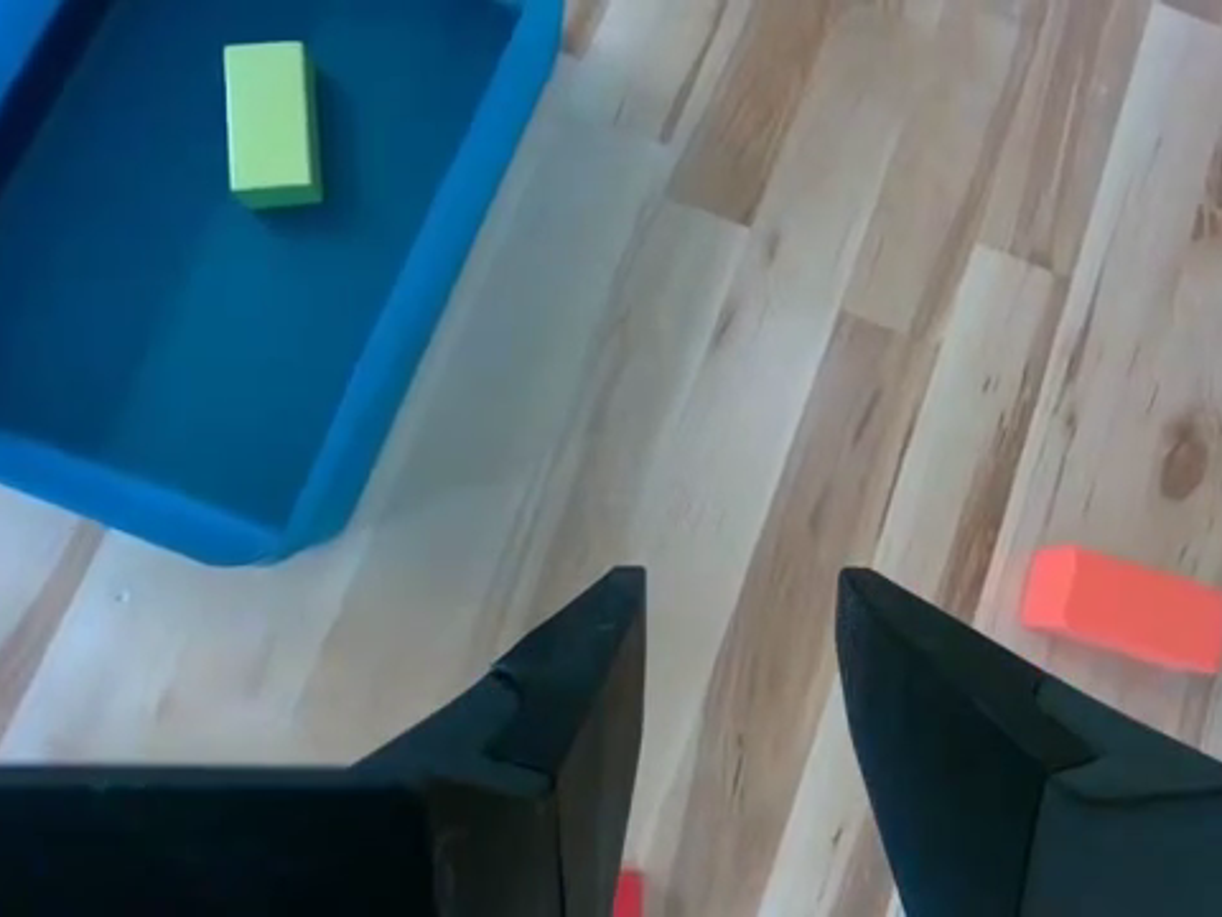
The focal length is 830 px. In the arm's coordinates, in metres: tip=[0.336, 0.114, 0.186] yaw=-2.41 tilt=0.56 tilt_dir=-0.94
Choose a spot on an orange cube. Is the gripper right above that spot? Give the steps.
Orange cube: pixel (1129, 610)
Spot straight below the gripper: (676, 629)
Error right in the image ~ 0.159 m
Error up in the image ~ 0.005 m
Image right, in the arm's axes = (cos(yaw), sin(yaw)) = (cos(-2.41), sin(-2.41)) = (-0.744, -0.668)
Image up, in the arm's axes = (-sin(yaw), cos(yaw)) = (0.668, -0.744)
Move = error right * image right + error up * image up = 0.159 * (-0.744, -0.668) + 0.005 * (0.668, -0.744) = (-0.115, -0.110) m
New position = tip + move = (0.336, 0.114) + (-0.115, -0.110) = (0.221, 0.004) m
Length of the move = sqrt((-0.115)**2 + (-0.110)**2) = 0.159 m
Lined up (within 0.02 m)? 0.159 >= 0.02, so no
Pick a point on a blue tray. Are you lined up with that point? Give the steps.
Blue tray: pixel (141, 345)
Spot straight below the gripper: (676, 629)
Error right in the image ~ -0.200 m
Error up in the image ~ 0.105 m
Image right, in the arm's axes = (cos(yaw), sin(yaw)) = (cos(-2.41), sin(-2.41)) = (-0.744, -0.668)
Image up, in the arm's axes = (-sin(yaw), cos(yaw)) = (0.668, -0.744)
Move = error right * image right + error up * image up = -0.200 * (-0.744, -0.668) + 0.105 * (0.668, -0.744) = (0.219, 0.055) m
New position = tip + move = (0.336, 0.114) + (0.219, 0.055) = (0.555, 0.169) m
Length of the move = sqrt(0.219**2 + 0.055**2) = 0.226 m
Lined up (within 0.02 m)? 0.226 >= 0.02, so no
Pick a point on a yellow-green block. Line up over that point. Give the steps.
Yellow-green block: pixel (276, 179)
Spot straight below the gripper: (676, 629)
Error right in the image ~ -0.149 m
Error up in the image ~ 0.163 m
Image right, in the arm's axes = (cos(yaw), sin(yaw)) = (cos(-2.41), sin(-2.41)) = (-0.744, -0.668)
Image up, in the arm's axes = (-sin(yaw), cos(yaw)) = (0.668, -0.744)
Move = error right * image right + error up * image up = -0.149 * (-0.744, -0.668) + 0.163 * (0.668, -0.744) = (0.220, -0.022) m
New position = tip + move = (0.336, 0.114) + (0.220, -0.022) = (0.556, 0.092) m
Length of the move = sqrt(0.220**2 + (-0.022)**2) = 0.221 m
Already lined up (within 0.02 m)? 0.221 >= 0.02, so no
